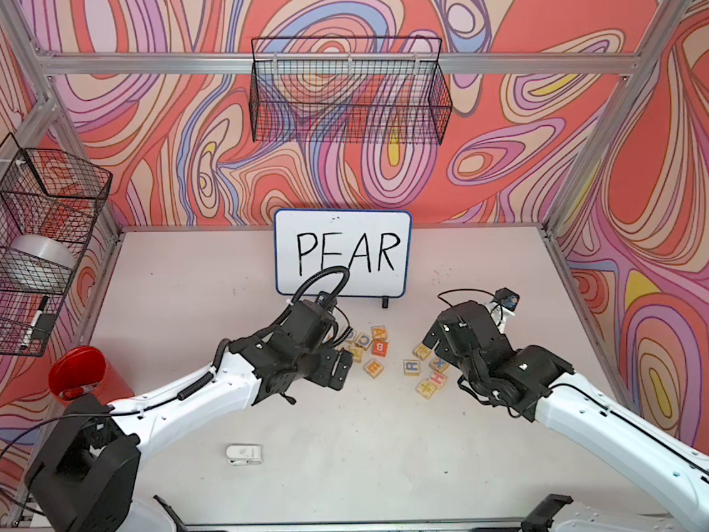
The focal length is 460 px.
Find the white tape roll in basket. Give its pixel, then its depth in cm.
(51, 263), 71.4 cm
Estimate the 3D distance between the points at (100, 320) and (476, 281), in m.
0.890
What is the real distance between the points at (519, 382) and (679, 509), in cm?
17.9
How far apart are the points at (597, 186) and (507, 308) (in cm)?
58.5
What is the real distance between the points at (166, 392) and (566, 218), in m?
1.131
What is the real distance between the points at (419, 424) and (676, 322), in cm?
50.2
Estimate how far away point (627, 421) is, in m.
0.483
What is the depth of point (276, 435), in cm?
89.0
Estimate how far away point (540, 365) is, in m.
0.566
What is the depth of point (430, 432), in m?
0.892
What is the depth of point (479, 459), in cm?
85.7
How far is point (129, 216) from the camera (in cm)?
123.4
